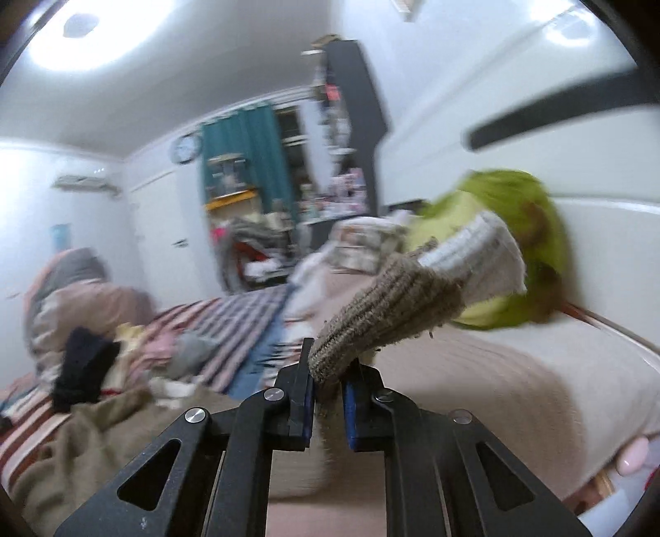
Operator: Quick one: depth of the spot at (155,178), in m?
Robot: 2.8
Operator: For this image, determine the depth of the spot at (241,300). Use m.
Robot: 1.2
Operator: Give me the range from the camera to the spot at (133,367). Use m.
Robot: 0.5
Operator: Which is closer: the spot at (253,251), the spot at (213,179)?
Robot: spot at (253,251)
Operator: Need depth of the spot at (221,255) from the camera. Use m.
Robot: 2.0
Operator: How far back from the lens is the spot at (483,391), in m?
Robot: 0.2
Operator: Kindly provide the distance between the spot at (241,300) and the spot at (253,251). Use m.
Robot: 0.9
